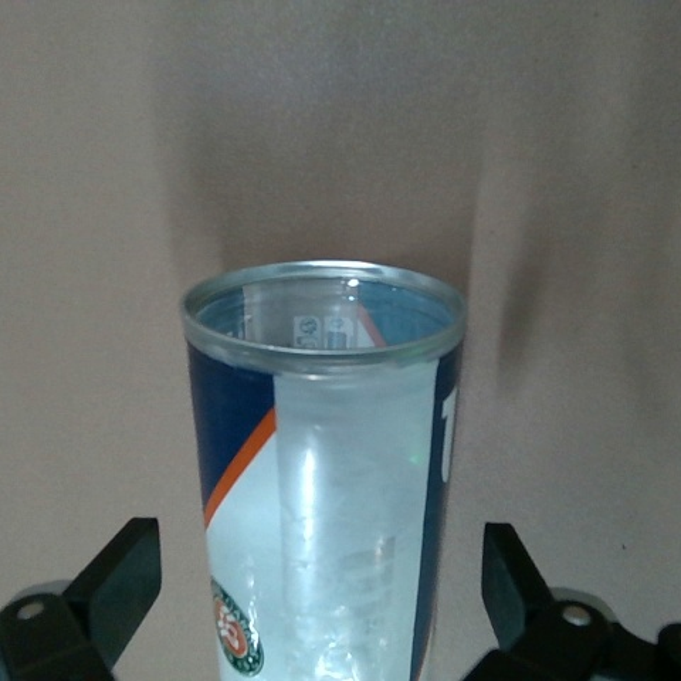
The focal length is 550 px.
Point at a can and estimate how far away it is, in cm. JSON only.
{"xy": [325, 361], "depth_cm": 11.1}
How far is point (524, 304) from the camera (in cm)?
17.5
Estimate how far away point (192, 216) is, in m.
0.176
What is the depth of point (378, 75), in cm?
15.4
